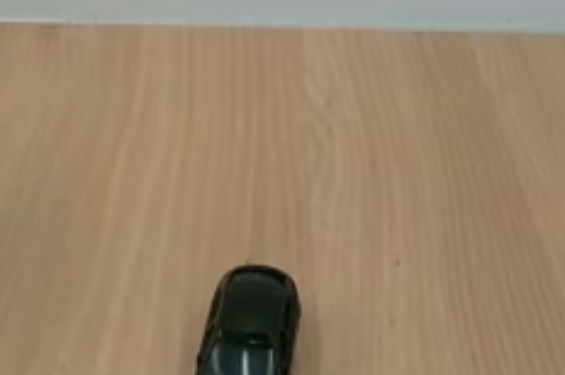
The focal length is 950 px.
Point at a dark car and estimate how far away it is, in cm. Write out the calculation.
Location: (254, 315)
Edges: (198, 355), (289, 369)
Size in pixels = sqrt((289 - 198)^2 + (369 - 355)^2) = 92 px
Real size ≈ 2.7 cm
Distance from the camera = focal length * real size / size in pixels = 950 * 2.7 / 92 = 27.9 cm
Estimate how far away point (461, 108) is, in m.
0.420
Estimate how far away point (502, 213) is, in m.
0.358
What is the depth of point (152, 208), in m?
0.364
